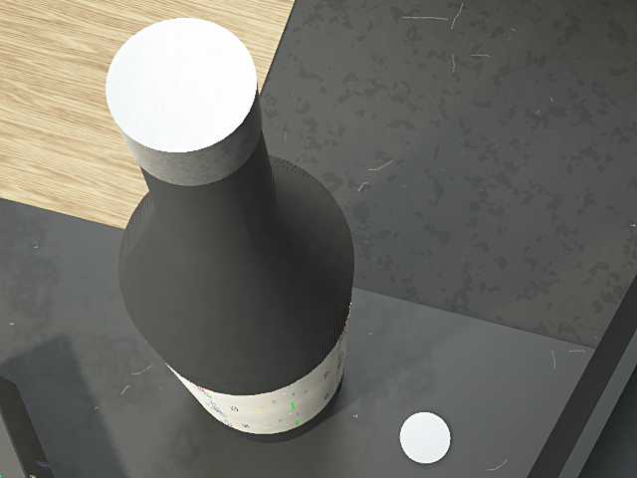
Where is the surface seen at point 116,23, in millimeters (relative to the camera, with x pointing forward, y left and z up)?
(1450, 329, 351)

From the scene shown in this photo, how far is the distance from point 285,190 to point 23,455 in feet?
0.776

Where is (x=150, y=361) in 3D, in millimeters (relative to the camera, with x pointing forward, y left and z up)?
(463, 87, -64)

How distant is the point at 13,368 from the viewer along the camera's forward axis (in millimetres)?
462

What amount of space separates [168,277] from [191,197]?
55 millimetres

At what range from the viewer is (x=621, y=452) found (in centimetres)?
44.3

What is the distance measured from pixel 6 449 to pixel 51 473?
0.045 metres

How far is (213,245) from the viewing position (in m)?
0.224

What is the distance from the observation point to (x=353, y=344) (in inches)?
18.32

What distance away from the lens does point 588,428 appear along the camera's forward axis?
0.376m

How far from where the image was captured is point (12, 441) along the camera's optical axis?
0.404 meters

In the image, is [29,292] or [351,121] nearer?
[29,292]

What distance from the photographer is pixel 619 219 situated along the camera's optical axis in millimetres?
489

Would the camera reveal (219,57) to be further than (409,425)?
No

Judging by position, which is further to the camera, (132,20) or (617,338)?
(132,20)

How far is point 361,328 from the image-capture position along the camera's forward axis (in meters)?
0.468

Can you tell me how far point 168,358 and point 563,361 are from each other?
0.838 feet

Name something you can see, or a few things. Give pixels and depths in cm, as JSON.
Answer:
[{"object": "coin", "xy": [425, 437], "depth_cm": 44.7}]
